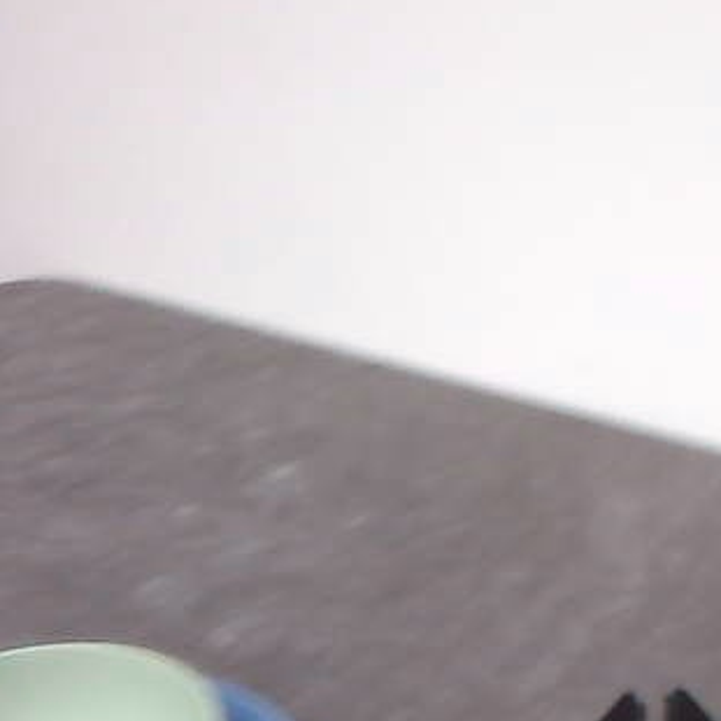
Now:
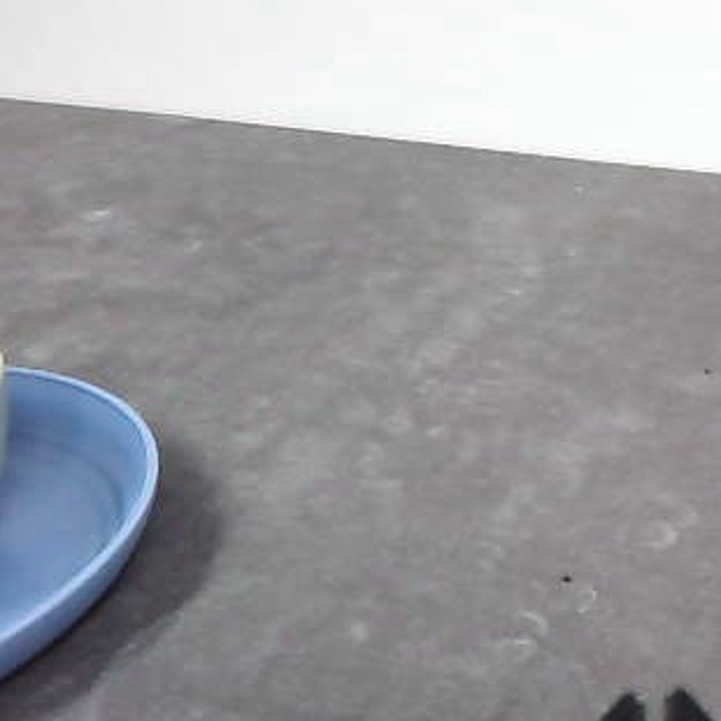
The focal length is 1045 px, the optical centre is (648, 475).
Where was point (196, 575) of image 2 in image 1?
out of view
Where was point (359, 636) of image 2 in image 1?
out of view
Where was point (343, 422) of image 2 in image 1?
out of view
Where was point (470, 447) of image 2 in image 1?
out of view
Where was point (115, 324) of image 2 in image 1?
[287, 607]
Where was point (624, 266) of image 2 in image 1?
[718, 583]
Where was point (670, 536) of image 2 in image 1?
out of view
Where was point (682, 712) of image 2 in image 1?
on the gripper
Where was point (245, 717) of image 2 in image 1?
out of view
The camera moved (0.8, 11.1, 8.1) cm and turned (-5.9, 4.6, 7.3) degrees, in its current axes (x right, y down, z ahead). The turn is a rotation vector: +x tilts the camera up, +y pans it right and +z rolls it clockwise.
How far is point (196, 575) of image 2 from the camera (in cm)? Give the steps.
Same point in image 1: out of view, so can't triangulate
Depth ≈ 33.3 cm
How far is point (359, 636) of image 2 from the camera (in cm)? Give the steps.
Same point in image 1: out of view, so can't triangulate
Depth ≈ 31.1 cm
